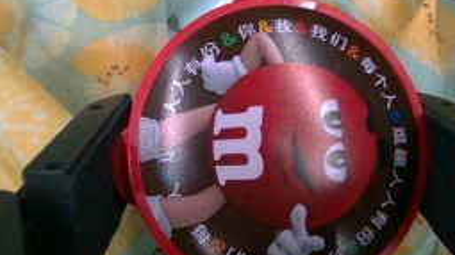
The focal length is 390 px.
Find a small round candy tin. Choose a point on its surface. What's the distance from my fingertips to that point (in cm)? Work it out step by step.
Where the fingertips would meet: pixel (263, 111), depth: about 11.2 cm
Small round candy tin: pixel (275, 147), depth: about 7.9 cm
Forward = object depth - fingertip depth = 7.9 - 11.2 = -3.3 cm
Right of the fingertips: about 0.0 cm
Down from the fingertips: about 0.5 cm
Distance = sqrt(forward^2 + right^2 + down^2) = sqrt((-3.3)^2 + 0.0^2 + 0.5^2) = 3.3 cm
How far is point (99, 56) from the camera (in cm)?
14.7
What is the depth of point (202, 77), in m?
0.080
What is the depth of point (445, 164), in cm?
7.9
